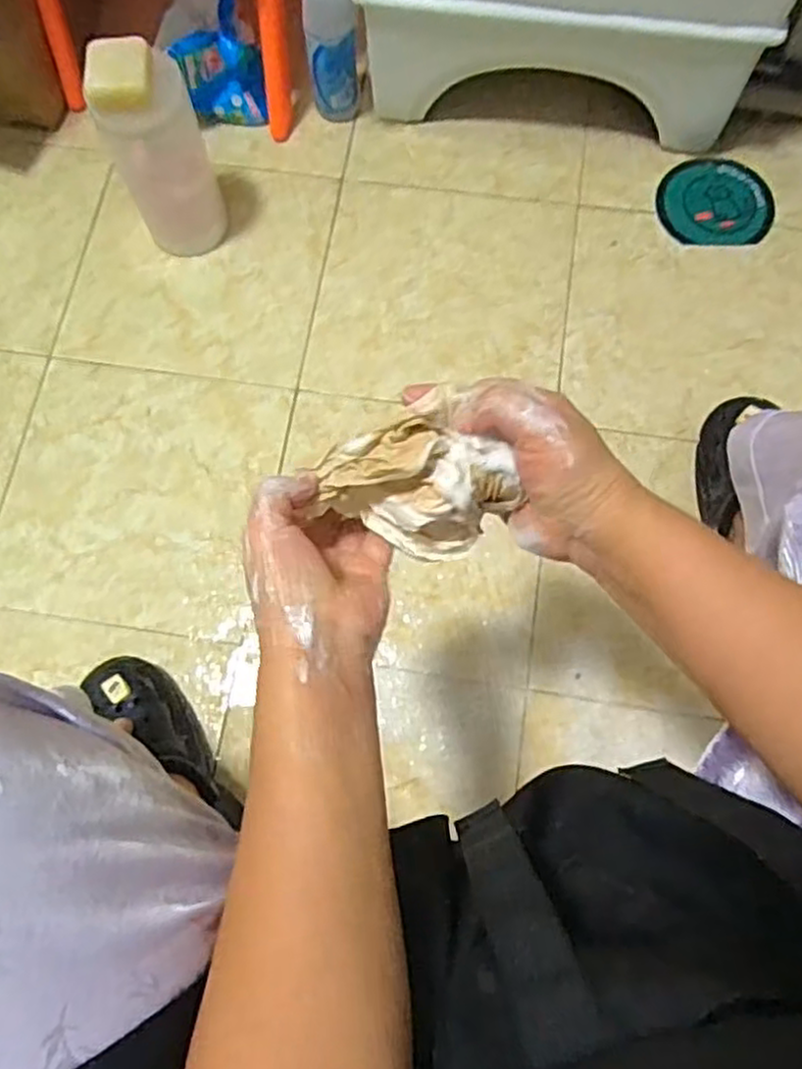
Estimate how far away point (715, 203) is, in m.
0.927
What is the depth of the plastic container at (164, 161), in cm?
82.5
